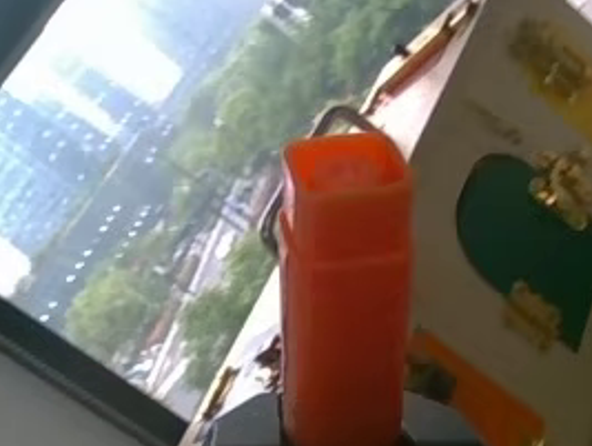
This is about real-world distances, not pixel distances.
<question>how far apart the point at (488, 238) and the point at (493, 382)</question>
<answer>approximately 2.3 inches</answer>
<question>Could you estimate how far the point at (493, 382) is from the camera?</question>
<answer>approximately 12.8 inches</answer>
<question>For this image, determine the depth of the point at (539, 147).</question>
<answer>approximately 15.1 inches</answer>
